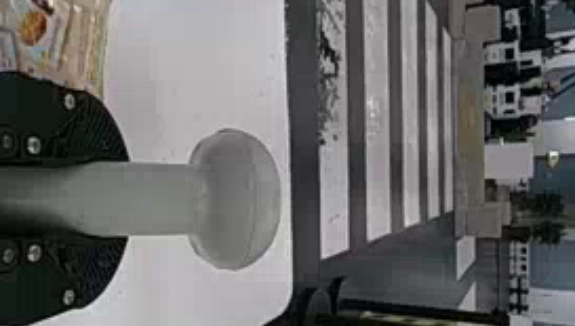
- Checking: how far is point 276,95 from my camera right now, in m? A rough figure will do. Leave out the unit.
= 0.6
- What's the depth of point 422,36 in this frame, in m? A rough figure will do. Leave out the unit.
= 4.6
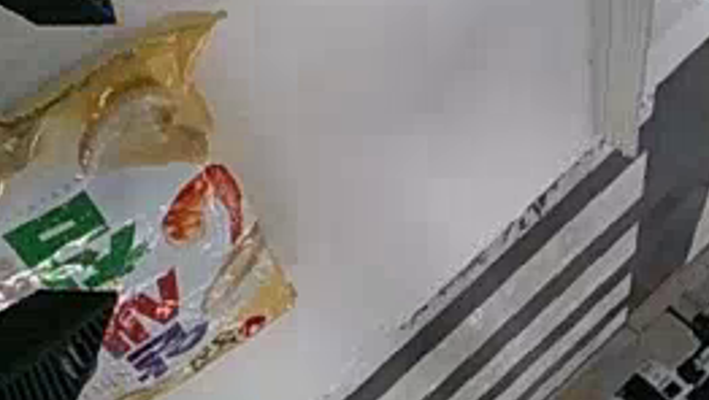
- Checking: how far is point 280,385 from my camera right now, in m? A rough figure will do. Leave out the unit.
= 0.6
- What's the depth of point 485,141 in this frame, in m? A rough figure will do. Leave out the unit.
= 0.5
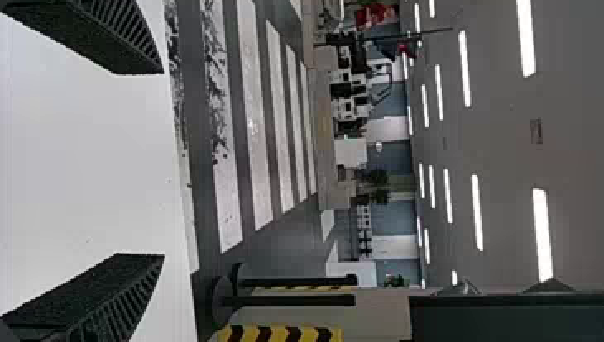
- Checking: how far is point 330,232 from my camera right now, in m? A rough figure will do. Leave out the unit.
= 7.7
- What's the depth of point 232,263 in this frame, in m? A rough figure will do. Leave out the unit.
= 2.6
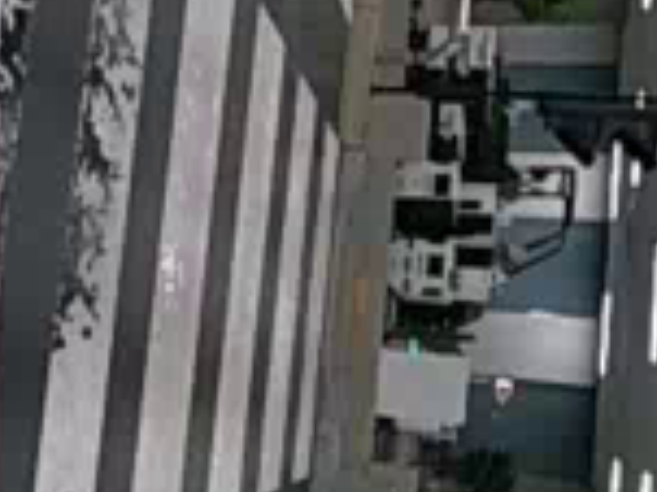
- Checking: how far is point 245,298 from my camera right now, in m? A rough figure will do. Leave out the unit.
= 4.3
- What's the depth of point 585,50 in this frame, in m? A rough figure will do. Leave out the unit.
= 15.0
